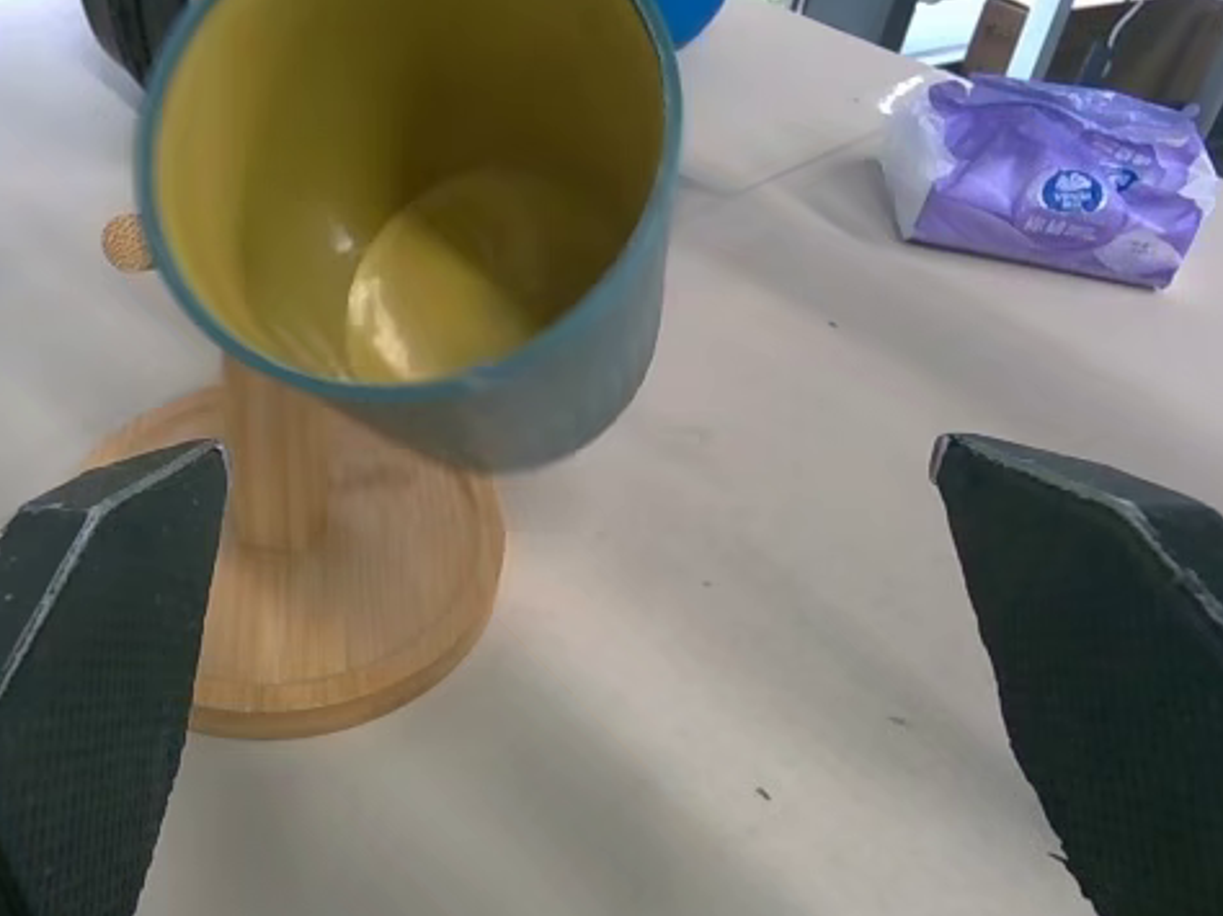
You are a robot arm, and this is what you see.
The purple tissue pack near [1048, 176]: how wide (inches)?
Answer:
Roughly 3.1 in
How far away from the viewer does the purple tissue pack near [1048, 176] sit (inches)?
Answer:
Roughly 16.6 in
